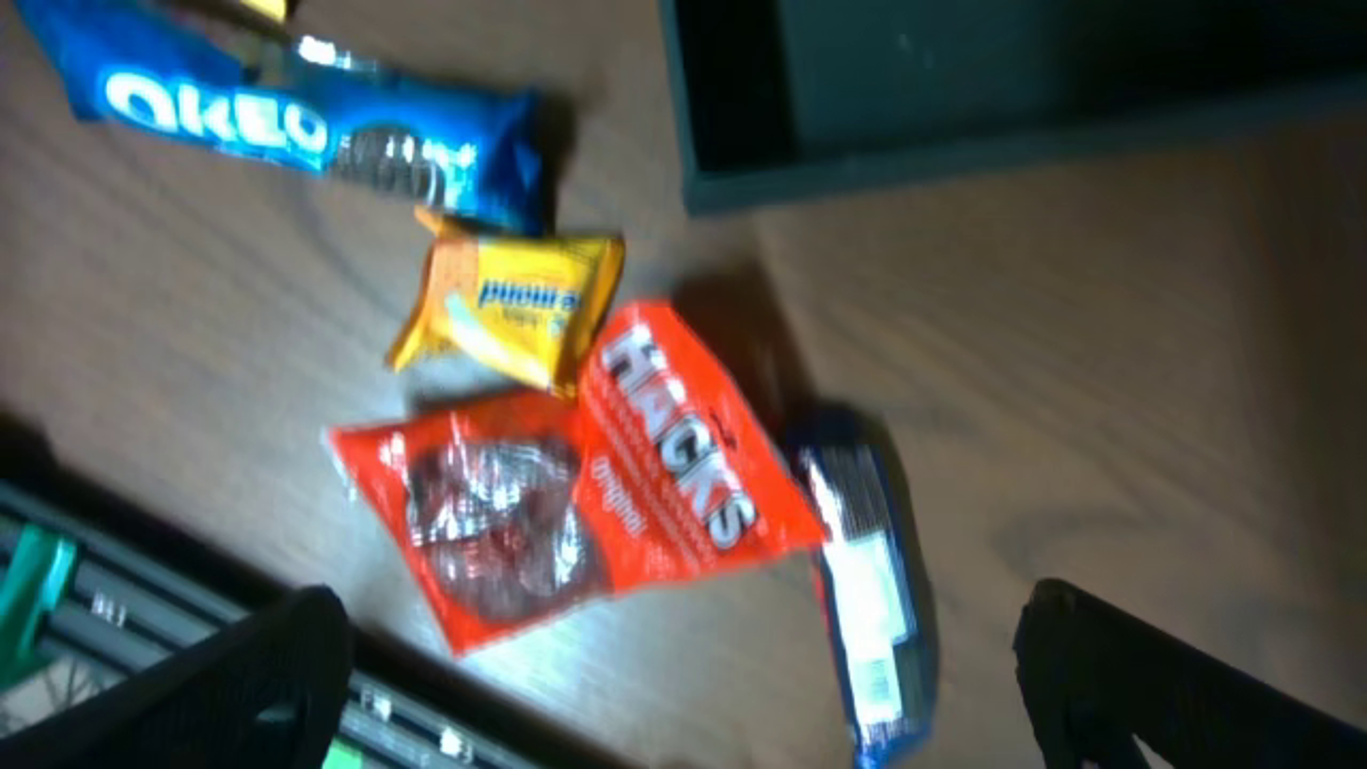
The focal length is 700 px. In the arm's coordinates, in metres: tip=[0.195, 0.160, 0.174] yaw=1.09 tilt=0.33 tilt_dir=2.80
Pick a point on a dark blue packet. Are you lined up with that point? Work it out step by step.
Dark blue packet: at (310, 110)
Where the gripper would land: (699, 437)
Error right in the image ~ -0.133 m
Error up in the image ~ 0.112 m
Image right, in the arm's axes = (cos(yaw), sin(yaw)) = (cos(1.09), sin(1.09)) = (0.462, 0.887)
Image up, in the arm's axes = (-sin(yaw), cos(yaw)) = (-0.887, 0.462)
Move = error right * image right + error up * image up = -0.133 * (0.462, 0.887) + 0.112 * (-0.887, 0.462) = (-0.161, -0.066) m
Target = tip + move = (0.195, 0.160) + (-0.161, -0.066) = (0.034, 0.094) m
Distance to move = sqrt((-0.161)**2 + (-0.066)**2) = 0.174 m
Lined up (within 0.02 m)? 0.174 >= 0.02, so no
